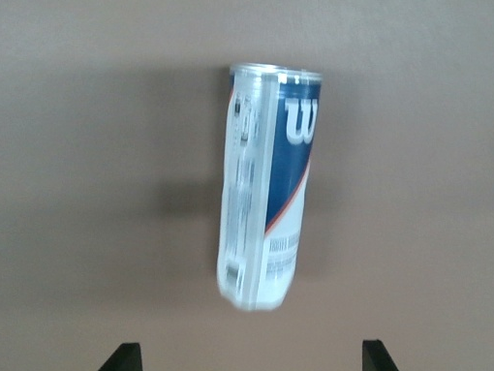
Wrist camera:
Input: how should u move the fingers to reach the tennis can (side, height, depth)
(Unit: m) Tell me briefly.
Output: You'd move 0.004 m right, 0.061 m up and 0.141 m forward.
